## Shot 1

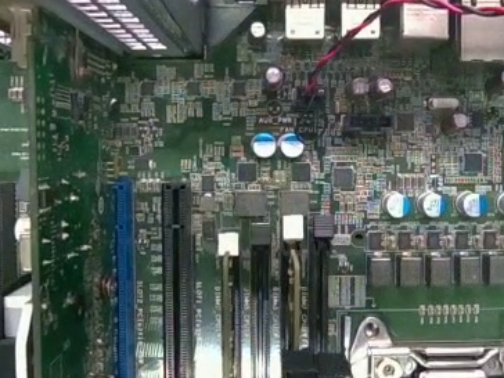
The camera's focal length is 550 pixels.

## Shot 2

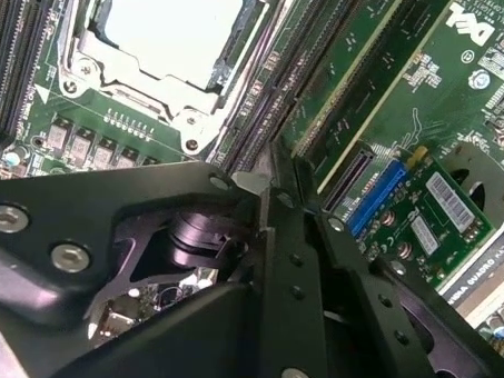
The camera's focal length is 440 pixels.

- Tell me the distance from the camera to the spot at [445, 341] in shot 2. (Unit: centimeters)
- 10.3 cm
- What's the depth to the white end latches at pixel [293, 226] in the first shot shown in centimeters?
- 17.3 cm
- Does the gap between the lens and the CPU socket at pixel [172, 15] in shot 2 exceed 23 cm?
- no
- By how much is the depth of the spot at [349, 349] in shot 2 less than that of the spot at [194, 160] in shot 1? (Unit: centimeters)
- 10.5 cm
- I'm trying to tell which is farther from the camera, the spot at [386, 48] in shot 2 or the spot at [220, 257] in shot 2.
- the spot at [386, 48] in shot 2
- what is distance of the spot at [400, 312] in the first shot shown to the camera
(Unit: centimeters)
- 19.4 cm
